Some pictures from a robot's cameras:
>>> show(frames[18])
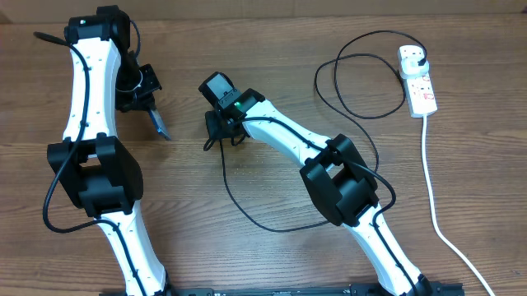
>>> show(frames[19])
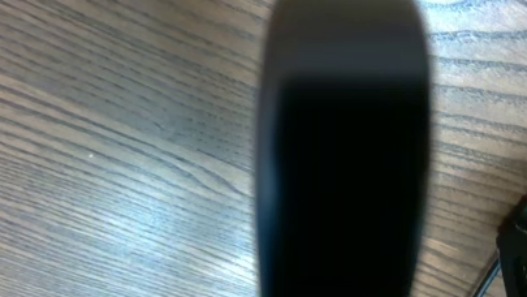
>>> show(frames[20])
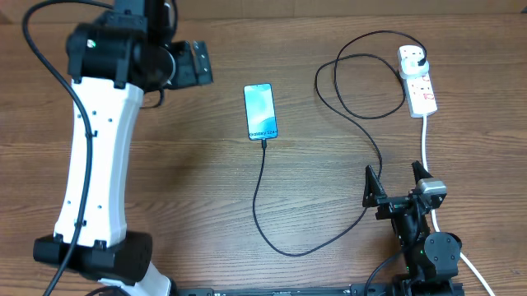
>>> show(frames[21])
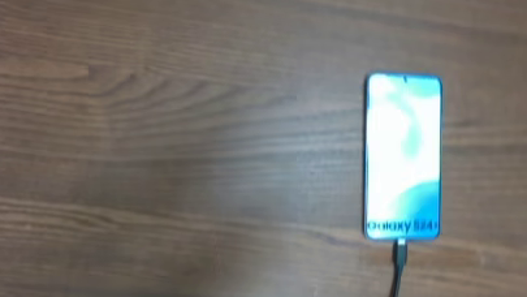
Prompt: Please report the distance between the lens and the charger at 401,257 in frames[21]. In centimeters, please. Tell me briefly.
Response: The depth is 39.0 cm.

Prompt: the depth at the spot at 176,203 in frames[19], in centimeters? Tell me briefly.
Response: 21.9 cm or so.

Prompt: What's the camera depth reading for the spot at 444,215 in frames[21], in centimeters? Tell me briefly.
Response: About 40.1 cm from the camera.

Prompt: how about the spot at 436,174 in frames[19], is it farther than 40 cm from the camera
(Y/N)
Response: N

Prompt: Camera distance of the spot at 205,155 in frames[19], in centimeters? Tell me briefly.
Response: I'd estimate 20.7 cm.

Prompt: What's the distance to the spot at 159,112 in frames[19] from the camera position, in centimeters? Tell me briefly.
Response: Estimated at 19.8 cm.

